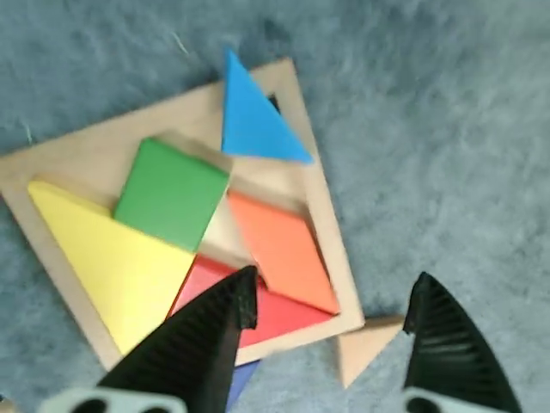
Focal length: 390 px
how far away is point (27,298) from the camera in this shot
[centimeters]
That's 17 cm.
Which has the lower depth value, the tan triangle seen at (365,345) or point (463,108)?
That would be point (463,108).
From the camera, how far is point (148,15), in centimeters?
14 cm, roughly.
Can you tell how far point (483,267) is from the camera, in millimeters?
187 mm from the camera.
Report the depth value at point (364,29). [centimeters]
Roughly 15 cm from the viewpoint.
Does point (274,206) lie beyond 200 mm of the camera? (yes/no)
no
